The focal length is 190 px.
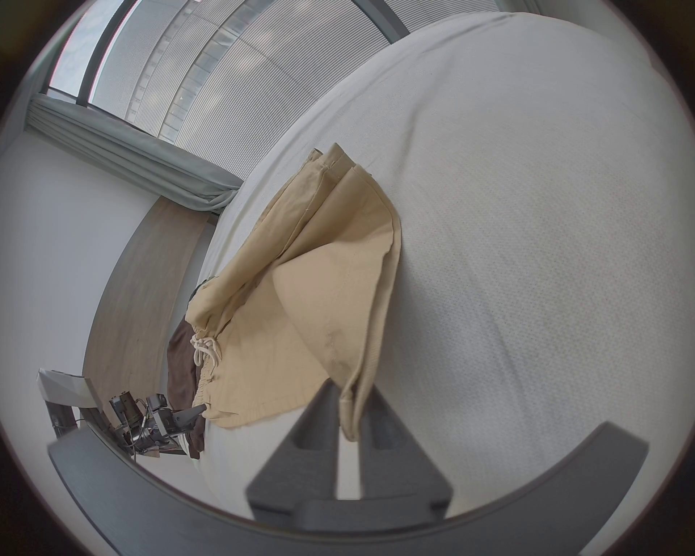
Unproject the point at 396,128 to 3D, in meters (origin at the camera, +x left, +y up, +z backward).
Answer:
(-0.057, 0.175, -0.179)

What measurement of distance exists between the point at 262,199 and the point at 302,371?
1.484ft

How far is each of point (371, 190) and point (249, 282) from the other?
16.9 cm

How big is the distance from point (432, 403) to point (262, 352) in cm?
17.8

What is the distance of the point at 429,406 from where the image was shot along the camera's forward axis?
0.082 meters

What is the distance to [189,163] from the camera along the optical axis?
2.680 ft

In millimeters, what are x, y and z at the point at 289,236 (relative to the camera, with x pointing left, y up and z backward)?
(50, 37, -158)

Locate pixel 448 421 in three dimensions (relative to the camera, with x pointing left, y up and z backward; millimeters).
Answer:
(-51, -72, -73)

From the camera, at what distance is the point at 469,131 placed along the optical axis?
0.114 m

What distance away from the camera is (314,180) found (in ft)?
0.457

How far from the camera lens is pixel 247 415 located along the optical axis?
173 mm

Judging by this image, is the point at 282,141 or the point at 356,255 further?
the point at 282,141

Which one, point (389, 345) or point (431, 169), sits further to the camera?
point (431, 169)

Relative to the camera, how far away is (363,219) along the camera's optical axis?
0.453 ft

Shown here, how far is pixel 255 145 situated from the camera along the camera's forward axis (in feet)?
3.167

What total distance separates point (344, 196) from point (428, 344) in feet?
0.374

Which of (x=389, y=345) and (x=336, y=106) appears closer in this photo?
(x=389, y=345)

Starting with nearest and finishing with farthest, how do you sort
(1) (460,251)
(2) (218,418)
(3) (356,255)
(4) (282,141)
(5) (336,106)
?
1. (1) (460,251)
2. (3) (356,255)
3. (2) (218,418)
4. (5) (336,106)
5. (4) (282,141)

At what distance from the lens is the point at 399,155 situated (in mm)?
160

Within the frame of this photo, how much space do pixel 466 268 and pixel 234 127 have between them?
4.558 ft

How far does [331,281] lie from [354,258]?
0.069ft

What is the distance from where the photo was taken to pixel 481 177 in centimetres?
10.0

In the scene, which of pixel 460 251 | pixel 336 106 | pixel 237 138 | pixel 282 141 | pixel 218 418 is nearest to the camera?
pixel 460 251
